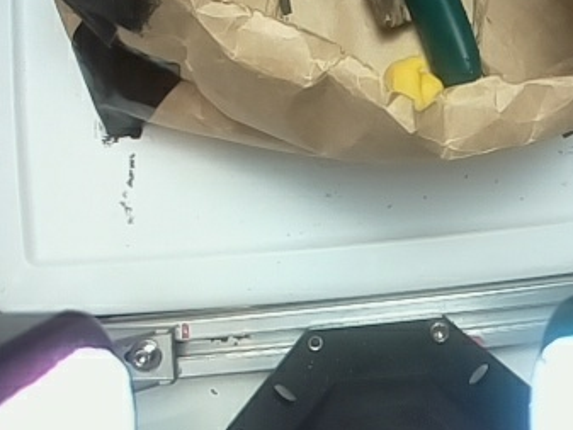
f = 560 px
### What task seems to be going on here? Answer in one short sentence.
A gripper seems to be handling items in a brown paper bag.

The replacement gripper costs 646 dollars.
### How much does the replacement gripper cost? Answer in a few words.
646 dollars

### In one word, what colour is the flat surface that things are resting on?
White

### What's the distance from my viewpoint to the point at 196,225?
0.290 m.

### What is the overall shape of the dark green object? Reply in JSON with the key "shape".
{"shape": "elongated with a rounded end"}

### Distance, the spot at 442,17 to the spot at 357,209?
0.102 m.

